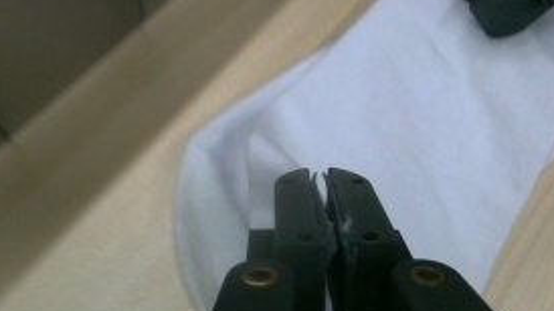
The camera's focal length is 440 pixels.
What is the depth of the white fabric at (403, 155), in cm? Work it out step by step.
True size ≈ 9.4 cm
Endpoints: (317, 52), (493, 263)
Size in the image = √((493 − 317)² + (263 − 52)²) = 275 px
Depth = focal length × true size / size in the image = 440 × 9.4 / 275 = 15.0 cm
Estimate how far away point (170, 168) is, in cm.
13.8
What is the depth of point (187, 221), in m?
0.133
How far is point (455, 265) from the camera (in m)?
0.127
